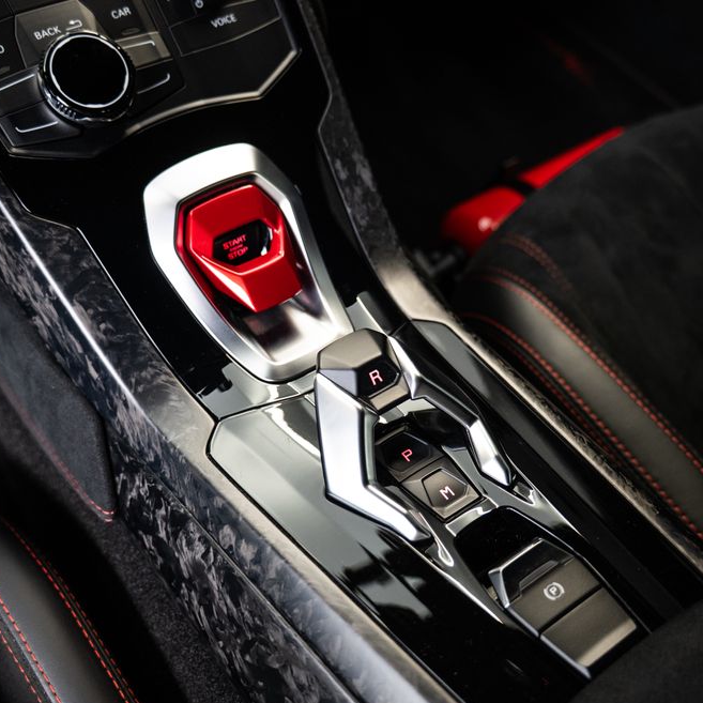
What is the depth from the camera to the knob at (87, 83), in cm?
42.0
